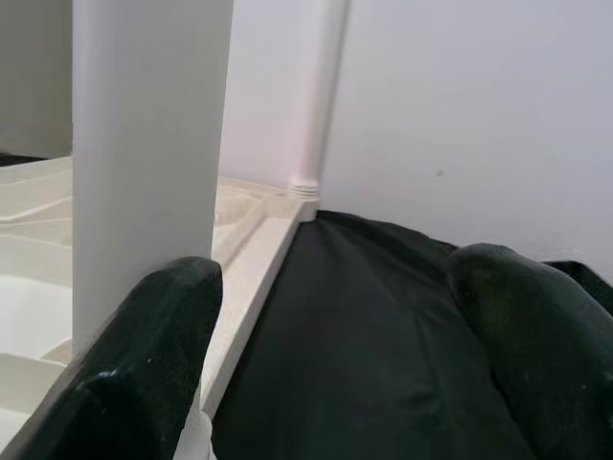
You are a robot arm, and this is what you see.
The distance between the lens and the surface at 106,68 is 75 mm.
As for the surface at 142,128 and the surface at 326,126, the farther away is the surface at 326,126.
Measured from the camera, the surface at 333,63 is 562 mm away.
